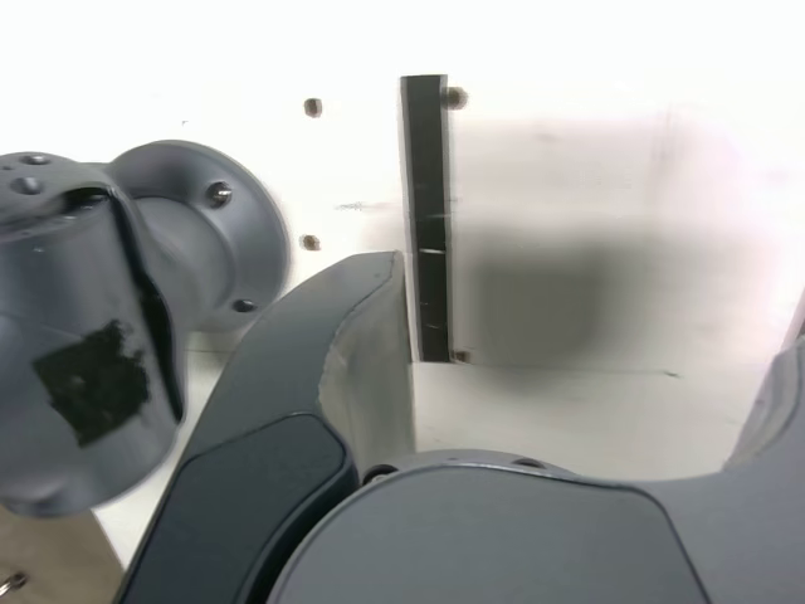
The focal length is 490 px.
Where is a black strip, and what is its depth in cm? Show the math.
Position in the image: (427, 214)
Endpoints: (425, 76), (429, 361)
Size in pixels = √((429 − 425)² + (361 − 76)²) = 285 px
Actual size ≈ 14.8 cm
Distance = focal length × actual size / size in pixels = 490 × 14.8 / 285 = 25.4 cm
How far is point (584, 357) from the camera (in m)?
0.264
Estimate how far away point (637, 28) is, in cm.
18.8
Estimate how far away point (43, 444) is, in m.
0.158
